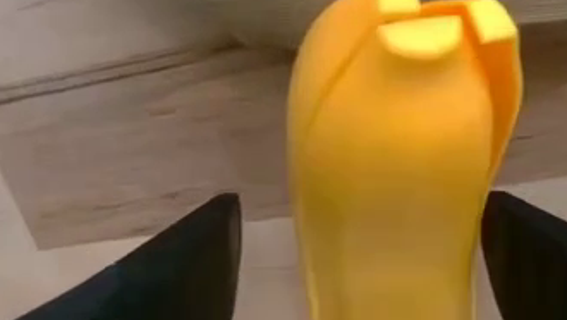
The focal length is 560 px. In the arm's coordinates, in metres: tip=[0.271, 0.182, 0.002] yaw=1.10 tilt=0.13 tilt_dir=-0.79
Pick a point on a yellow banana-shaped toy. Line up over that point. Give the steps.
Yellow banana-shaped toy: at (406, 83)
Where the gripper would land: (370, 213)
Error right in the image ~ 0.001 m
Error up in the image ~ 0.038 m
Image right, in the arm's axes = (cos(yaw), sin(yaw)) = (cos(1.10), sin(1.10)) = (0.454, 0.891)
Image up, in the arm's axes = (-sin(yaw), cos(yaw)) = (-0.891, 0.454)
Move = error right * image right + error up * image up = 0.001 * (0.454, 0.891) + 0.038 * (-0.891, 0.454) = (-0.033, 0.018) m
Target = tip + move = (0.271, 0.182) + (-0.033, 0.018) = (0.238, 0.200) m
Length of the move = sqrt((-0.033)**2 + 0.018**2) = 0.038 m
Lined up to begin with (within 0.02 m)? 0.038 >= 0.02, so no
